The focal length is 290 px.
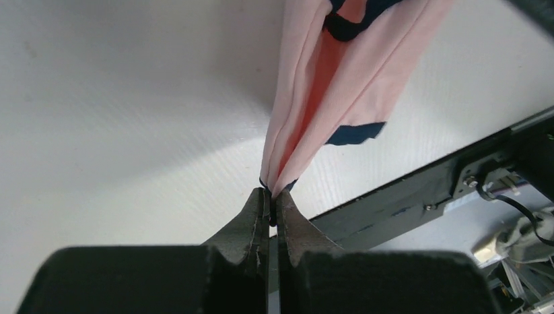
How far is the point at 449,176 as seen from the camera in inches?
12.88

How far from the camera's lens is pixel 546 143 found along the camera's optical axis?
30.6cm

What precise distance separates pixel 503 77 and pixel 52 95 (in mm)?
317

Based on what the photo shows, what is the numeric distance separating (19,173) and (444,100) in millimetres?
299

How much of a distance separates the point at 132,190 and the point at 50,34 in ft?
0.345

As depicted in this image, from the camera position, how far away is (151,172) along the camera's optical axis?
0.632 feet

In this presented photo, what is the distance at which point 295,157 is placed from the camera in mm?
129

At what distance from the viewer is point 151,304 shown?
0.028 meters

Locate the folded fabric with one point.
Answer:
(345, 81)

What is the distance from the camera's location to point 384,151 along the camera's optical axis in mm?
256

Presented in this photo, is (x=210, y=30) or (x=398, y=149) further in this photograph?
(x=398, y=149)

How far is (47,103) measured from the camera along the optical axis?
0.144 m

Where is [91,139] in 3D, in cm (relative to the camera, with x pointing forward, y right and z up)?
(16.4, -10.6, 1.0)

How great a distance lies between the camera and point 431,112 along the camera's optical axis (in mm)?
239

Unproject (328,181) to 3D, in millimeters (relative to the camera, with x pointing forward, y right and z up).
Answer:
(259, 45, -22)

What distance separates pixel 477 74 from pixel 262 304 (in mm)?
247

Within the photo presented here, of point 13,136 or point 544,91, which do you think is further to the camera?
point 544,91

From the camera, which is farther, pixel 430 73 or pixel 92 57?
pixel 430 73
